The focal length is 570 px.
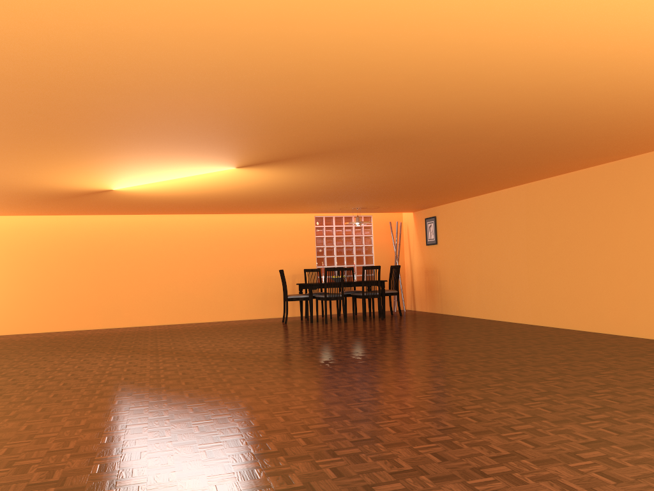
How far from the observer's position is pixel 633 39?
8.28 ft

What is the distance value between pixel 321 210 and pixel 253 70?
20.7 feet

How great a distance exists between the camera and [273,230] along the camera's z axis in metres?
9.60

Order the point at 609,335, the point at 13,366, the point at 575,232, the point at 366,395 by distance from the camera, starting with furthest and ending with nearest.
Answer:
the point at 575,232, the point at 609,335, the point at 13,366, the point at 366,395

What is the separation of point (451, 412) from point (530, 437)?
0.53 meters

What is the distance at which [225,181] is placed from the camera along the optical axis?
585 cm

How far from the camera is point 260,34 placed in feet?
7.58

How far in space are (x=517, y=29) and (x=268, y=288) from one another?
7553 millimetres

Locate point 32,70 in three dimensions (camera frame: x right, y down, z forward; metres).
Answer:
(-1.35, -0.80, 2.60)

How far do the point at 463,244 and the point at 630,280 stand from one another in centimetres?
304

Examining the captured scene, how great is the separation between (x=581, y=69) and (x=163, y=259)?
7.38 meters

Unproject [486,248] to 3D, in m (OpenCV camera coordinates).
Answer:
(2.19, 0.04, 7.75)

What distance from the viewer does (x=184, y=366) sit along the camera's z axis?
15.6 ft

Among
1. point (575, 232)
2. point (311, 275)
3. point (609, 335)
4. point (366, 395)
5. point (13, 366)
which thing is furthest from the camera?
point (311, 275)

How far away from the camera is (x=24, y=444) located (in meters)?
2.62

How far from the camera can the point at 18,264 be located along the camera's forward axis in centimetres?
843

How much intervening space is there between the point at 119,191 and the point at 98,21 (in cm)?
436

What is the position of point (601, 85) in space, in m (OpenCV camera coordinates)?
(1.53, -0.89, 3.16)

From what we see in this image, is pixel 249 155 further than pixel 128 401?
Yes

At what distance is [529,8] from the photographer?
2173mm

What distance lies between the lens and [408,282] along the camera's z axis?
1015cm

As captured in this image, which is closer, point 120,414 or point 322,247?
point 120,414

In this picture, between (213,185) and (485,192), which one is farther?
(485,192)
